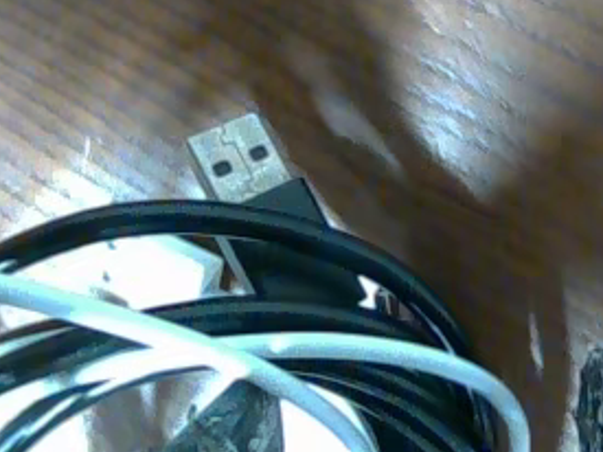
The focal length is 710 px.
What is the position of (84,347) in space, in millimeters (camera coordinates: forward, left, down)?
(109, 30, 17)

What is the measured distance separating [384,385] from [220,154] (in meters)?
0.045

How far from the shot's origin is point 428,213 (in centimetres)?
11.0

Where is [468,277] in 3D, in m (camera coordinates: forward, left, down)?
(0.110, -0.026, 0.008)

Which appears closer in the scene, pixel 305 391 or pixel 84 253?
pixel 305 391

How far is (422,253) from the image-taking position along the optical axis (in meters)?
0.112

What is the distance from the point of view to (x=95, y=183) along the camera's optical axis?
0.131 m

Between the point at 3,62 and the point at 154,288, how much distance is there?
0.157 feet

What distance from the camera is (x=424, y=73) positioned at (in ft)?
0.345

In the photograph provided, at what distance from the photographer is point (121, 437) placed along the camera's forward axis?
14.1 cm

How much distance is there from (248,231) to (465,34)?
0.144 ft

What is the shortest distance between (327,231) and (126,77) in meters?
0.045

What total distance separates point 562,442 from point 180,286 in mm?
68

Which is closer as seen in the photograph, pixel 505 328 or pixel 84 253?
pixel 505 328

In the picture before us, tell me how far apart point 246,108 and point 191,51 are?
0.042ft

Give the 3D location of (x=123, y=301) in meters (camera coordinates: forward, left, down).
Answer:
(0.131, 0.030, 0.013)

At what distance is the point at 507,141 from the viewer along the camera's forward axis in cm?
10.3

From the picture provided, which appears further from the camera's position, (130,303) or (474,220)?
(130,303)

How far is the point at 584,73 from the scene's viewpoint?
97 mm

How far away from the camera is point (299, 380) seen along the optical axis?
0.339ft

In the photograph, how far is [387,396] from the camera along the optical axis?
104mm
